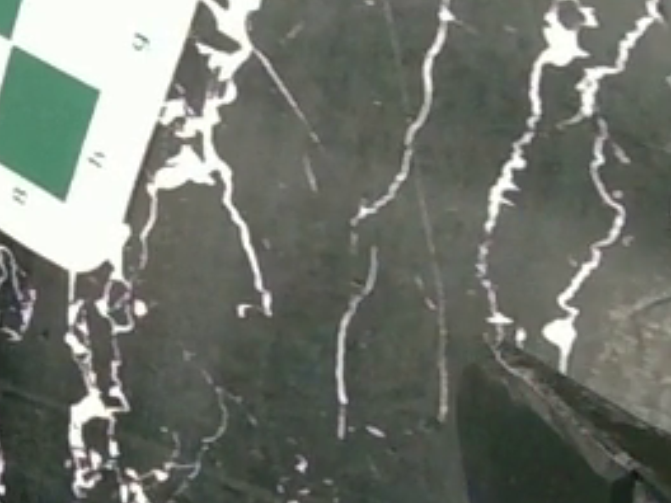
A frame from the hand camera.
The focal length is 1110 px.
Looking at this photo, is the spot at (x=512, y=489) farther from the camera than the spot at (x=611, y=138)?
No

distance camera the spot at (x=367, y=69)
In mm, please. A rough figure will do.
286

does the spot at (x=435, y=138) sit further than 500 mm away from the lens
No

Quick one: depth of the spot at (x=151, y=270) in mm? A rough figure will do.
323

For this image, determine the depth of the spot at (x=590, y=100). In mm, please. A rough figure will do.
265

